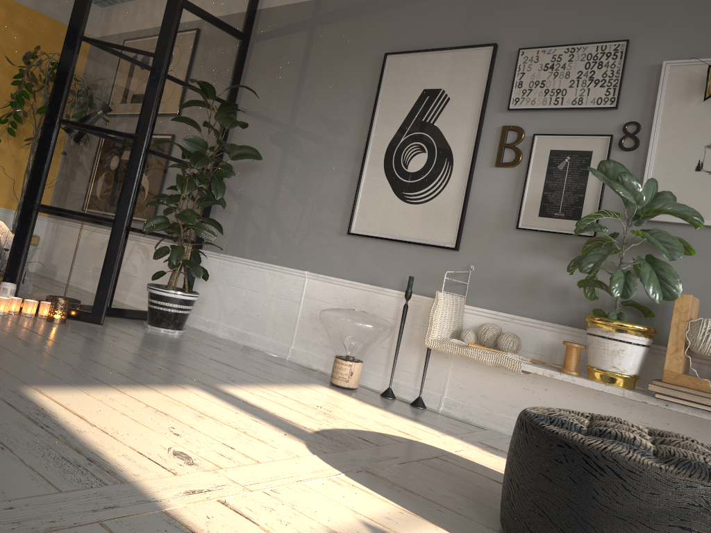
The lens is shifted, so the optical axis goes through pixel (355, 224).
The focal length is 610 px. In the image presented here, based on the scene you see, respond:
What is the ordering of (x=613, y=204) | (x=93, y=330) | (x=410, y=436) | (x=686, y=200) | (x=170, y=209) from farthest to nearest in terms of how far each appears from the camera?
(x=170, y=209)
(x=93, y=330)
(x=613, y=204)
(x=686, y=200)
(x=410, y=436)

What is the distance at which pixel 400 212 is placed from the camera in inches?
148

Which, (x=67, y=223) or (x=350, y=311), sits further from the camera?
(x=67, y=223)

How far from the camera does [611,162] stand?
106 inches

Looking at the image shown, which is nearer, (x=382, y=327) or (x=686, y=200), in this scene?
(x=686, y=200)

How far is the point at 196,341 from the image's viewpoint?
13.4 feet

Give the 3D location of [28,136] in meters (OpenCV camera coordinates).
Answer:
(-3.37, -0.91, 6.33)

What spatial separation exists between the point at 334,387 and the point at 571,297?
4.46 ft

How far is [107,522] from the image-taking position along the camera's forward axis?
1300 millimetres

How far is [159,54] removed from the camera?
3983 millimetres

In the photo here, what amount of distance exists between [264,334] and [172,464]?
8.47ft

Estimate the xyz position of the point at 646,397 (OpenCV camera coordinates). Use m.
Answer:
(1.18, 0.70, 2.50)

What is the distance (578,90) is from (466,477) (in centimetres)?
206

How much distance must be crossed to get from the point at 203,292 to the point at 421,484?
313cm

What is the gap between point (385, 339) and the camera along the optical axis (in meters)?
3.68

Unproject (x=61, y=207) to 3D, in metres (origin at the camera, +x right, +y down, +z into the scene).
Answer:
(-1.85, -0.10, 3.86)

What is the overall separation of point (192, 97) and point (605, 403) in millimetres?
3523

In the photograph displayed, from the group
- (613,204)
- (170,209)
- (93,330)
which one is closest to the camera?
(613,204)

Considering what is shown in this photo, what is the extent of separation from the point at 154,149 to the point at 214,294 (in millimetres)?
1171

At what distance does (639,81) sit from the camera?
307 cm

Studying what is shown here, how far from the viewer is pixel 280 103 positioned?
15.3 ft

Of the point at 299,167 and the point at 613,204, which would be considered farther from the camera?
the point at 299,167

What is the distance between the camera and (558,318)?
121 inches
